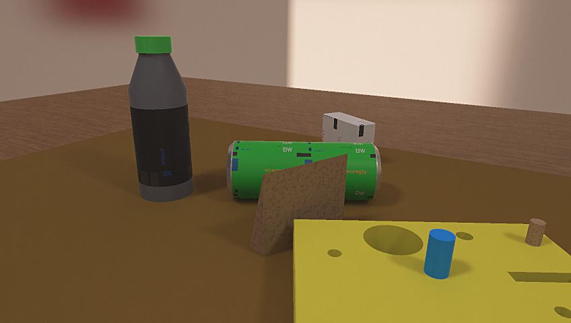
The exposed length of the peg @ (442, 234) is 2.3 cm.
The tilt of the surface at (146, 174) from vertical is 0°.
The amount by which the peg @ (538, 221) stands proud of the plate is 1.5 cm.
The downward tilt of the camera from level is 19°.
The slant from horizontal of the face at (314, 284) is 0°.
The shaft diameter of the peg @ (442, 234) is 1.3 cm.
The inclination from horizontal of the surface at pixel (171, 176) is 90°.
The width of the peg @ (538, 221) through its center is 0.9 cm.
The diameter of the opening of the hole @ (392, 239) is 3.7 cm.
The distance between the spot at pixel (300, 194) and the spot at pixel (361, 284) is 8.8 cm.
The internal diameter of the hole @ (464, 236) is 1.1 cm.
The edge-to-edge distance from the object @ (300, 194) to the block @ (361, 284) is 0.5 cm.
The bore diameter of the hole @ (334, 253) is 0.8 cm.
